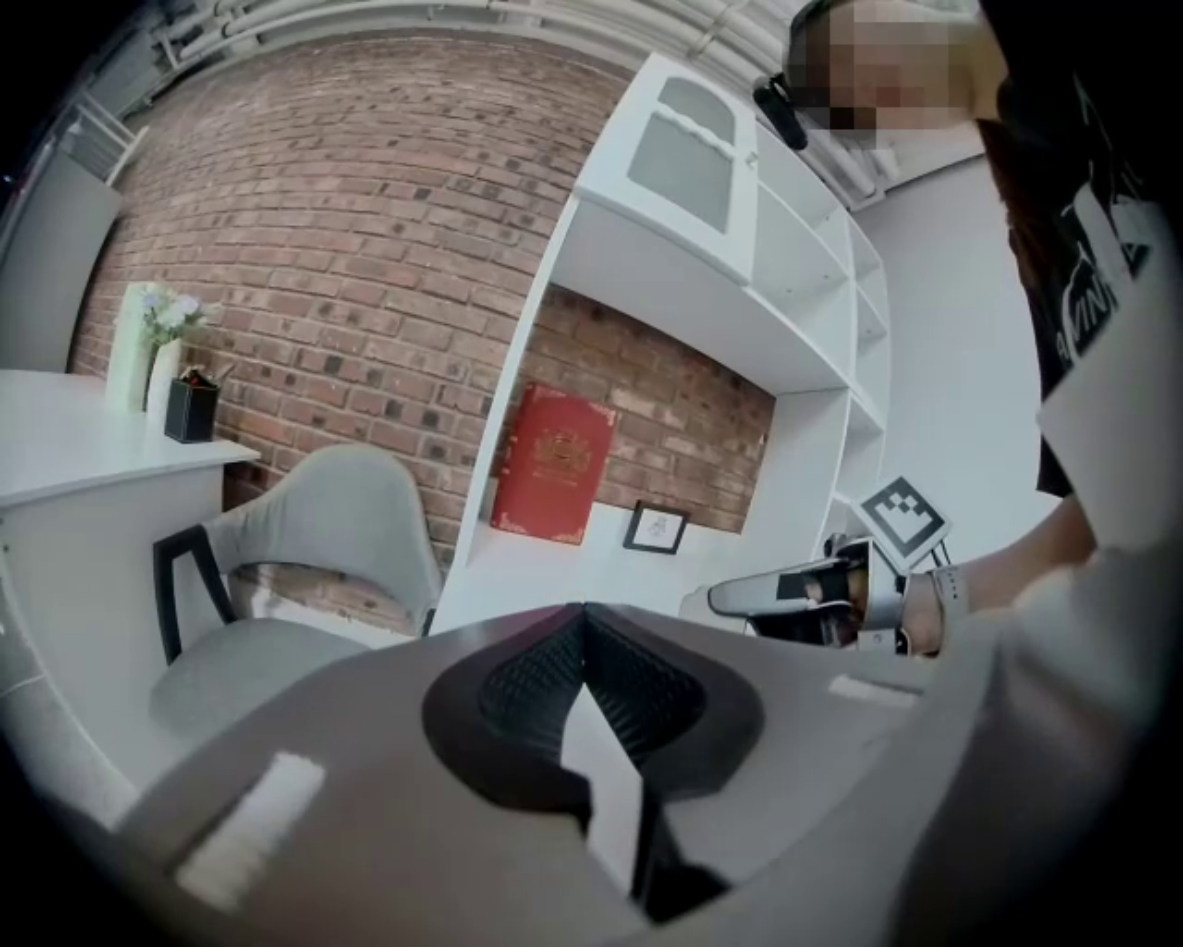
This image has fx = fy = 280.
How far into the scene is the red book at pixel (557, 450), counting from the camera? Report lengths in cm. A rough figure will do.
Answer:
50 cm
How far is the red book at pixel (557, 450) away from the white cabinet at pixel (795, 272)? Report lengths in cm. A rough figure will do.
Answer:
83 cm
